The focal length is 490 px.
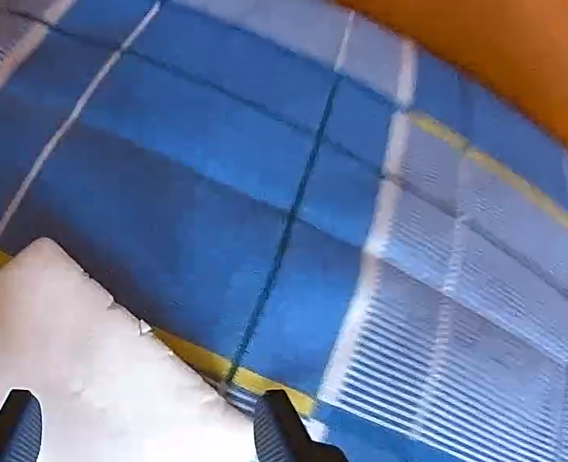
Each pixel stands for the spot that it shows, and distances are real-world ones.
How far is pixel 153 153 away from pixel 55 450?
120 millimetres

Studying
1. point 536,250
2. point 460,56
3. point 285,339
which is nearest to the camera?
point 285,339

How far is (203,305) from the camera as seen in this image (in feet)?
0.560

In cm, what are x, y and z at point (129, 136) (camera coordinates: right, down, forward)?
(-6.2, -3.9, 19.0)

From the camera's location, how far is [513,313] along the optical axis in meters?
0.225

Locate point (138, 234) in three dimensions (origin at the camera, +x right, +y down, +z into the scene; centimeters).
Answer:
(-5.3, 0.1, 17.3)

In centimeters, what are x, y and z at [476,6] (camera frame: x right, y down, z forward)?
(13.3, -14.2, 27.4)

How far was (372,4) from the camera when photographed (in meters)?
0.297

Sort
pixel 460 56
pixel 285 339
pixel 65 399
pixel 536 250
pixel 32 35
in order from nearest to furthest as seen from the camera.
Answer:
pixel 65 399 → pixel 285 339 → pixel 32 35 → pixel 536 250 → pixel 460 56

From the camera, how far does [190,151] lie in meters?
0.196

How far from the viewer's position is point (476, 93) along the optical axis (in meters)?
0.291

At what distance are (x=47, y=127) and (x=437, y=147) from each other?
0.630 feet

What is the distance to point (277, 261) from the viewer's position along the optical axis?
7.43 inches

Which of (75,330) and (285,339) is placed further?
(285,339)

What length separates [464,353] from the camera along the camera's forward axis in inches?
8.02

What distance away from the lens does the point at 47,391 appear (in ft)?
0.406

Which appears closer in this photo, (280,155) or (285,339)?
(285,339)

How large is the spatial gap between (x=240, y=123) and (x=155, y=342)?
0.109 meters

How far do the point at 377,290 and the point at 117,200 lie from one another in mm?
110

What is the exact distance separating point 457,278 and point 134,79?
0.564ft

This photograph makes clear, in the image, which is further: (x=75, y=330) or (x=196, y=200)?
(x=196, y=200)

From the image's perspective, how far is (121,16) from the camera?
0.719 ft

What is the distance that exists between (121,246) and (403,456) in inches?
5.36
